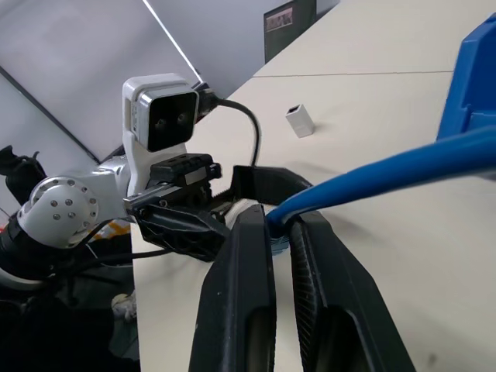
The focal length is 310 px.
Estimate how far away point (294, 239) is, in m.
0.08
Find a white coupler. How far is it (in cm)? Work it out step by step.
Location: (300, 121)
Edge pixels: (291, 126), (309, 116)
Size in pixels = sqrt((309 - 291)**2 + (126 - 116)**2) = 21 px
Physical size ~ 2.3 cm
Distance = focal length * physical size / size in pixels = 310 * 2.3 / 21 = 34.0 cm
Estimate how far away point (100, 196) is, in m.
0.26
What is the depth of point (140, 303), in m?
0.31
